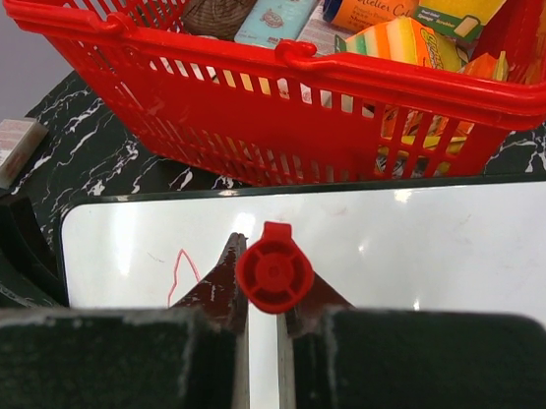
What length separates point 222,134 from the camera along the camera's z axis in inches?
15.18

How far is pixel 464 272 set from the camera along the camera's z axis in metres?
0.210

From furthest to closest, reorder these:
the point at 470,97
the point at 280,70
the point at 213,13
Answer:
the point at 213,13, the point at 280,70, the point at 470,97

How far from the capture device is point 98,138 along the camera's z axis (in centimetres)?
57.5

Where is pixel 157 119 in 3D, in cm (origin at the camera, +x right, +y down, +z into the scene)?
(-12.7, -9.4, 42.1)

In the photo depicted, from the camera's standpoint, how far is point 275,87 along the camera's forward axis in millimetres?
283

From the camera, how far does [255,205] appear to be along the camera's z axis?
0.237 meters

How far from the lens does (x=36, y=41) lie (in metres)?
0.633

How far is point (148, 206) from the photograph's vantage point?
0.248 m

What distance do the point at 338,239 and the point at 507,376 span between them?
0.625 feet

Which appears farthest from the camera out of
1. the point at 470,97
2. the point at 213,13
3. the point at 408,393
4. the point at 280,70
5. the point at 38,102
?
the point at 38,102

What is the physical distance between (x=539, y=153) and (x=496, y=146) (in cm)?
26.3

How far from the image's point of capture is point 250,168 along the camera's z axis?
0.430 meters

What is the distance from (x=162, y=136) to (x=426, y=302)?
0.353 m

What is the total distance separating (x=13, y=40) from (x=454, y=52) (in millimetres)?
648

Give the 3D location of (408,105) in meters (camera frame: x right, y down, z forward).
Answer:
(0.080, -0.059, 0.227)

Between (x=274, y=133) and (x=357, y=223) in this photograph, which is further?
(x=274, y=133)

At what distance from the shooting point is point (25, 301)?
9.39 inches

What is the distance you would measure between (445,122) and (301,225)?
11.9cm

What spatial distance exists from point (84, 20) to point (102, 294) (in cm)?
21.0

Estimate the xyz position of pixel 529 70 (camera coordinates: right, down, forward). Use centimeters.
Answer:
(15.9, -8.3, 23.5)

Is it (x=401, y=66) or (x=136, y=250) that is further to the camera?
(x=136, y=250)
